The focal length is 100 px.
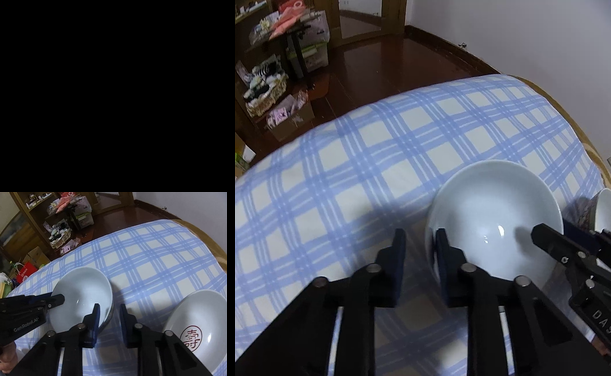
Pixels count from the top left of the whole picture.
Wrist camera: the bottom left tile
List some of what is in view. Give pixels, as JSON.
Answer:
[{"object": "stamped bowl", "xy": [199, 329]}]

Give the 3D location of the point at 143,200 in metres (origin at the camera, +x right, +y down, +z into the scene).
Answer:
(0.528, -1.395, 1.209)

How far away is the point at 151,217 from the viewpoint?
1.119m

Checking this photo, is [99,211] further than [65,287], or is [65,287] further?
[99,211]

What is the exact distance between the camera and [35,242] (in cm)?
91.6

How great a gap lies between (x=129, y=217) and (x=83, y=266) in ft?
4.507

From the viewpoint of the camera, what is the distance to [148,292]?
0.154 metres

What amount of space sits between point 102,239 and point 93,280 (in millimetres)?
147

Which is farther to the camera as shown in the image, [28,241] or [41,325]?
[28,241]

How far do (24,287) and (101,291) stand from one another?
0.319 meters

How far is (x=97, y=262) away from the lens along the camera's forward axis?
0.700ft

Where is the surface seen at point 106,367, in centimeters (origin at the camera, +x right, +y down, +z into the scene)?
(-0.8, 12.1, 10.9)

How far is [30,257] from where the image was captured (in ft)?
3.077

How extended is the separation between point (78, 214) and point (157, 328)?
1410 millimetres

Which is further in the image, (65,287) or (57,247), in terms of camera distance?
(57,247)

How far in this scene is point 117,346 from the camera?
128mm

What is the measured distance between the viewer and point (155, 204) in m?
1.061

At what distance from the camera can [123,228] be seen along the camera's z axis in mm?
1078
